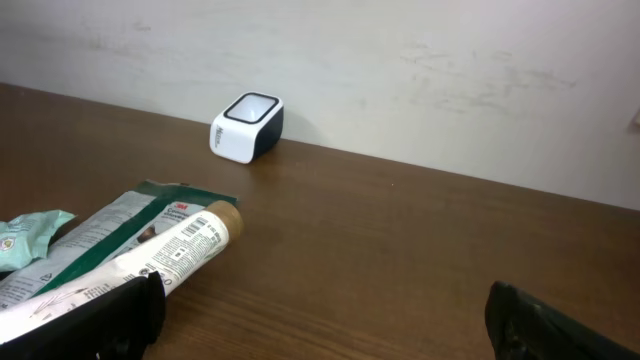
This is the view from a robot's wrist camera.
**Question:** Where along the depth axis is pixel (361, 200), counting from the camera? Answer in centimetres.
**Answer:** 48.8 centimetres.

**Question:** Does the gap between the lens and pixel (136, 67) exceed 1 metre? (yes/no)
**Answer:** No.

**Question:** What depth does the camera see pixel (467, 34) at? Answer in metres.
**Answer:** 0.512 metres.

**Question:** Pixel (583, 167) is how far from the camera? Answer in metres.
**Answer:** 0.551 metres.

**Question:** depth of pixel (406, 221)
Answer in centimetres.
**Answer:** 45.1 centimetres.

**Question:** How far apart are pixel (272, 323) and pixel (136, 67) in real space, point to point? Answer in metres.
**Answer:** 0.640 metres.

